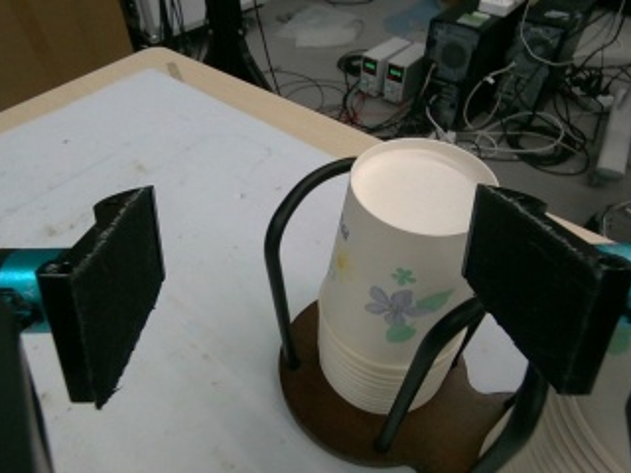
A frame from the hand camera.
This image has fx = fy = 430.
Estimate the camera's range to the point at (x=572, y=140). It's about 1489 mm away.
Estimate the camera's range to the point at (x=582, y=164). It's about 1415 mm away.
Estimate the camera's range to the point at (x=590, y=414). It's about 123 mm away.
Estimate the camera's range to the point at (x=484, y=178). It's about 174 mm away.
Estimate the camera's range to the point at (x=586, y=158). It's about 1434 mm away.
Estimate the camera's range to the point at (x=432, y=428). It's about 227 mm away.
